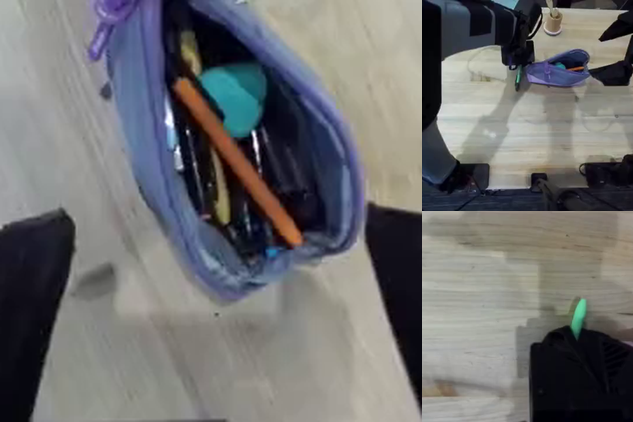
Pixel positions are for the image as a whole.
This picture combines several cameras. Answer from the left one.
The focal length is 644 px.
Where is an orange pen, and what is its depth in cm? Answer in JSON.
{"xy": [236, 161], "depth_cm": 35.2}
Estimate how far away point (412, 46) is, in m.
0.426
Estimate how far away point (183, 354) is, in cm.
37.9
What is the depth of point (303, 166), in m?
0.363
